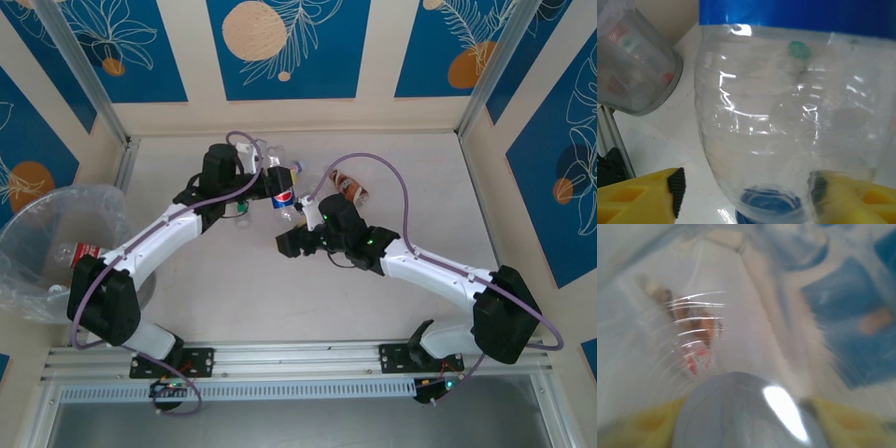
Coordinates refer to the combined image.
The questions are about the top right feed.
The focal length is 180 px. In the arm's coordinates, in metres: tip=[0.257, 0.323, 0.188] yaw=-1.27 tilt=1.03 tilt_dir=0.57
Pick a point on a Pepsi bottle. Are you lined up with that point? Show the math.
Pepsi bottle: pixel (783, 116)
Going straight down, the gripper lands at: (801, 198)
Gap right in the image ≈ -0.011 m
Gap up in the image ≈ 0.116 m
Image right, in the arm's axes = (cos(yaw), sin(yaw)) = (cos(-1.27), sin(-1.27)) = (0.296, -0.955)
Image up, in the arm's axes = (-sin(yaw), cos(yaw)) = (0.955, 0.296)
Move = gap right * image right + gap up * image up = -0.011 * (0.296, -0.955) + 0.116 * (0.955, 0.296) = (0.108, 0.045) m
New position = tip + move = (0.257, 0.323) + (0.108, 0.045) = (0.365, 0.368) m
Length of the move = sqrt(0.108^2 + 0.045^2) = 0.117 m
Lined up (within 0.02 m)? 0.117 >= 0.02, so no
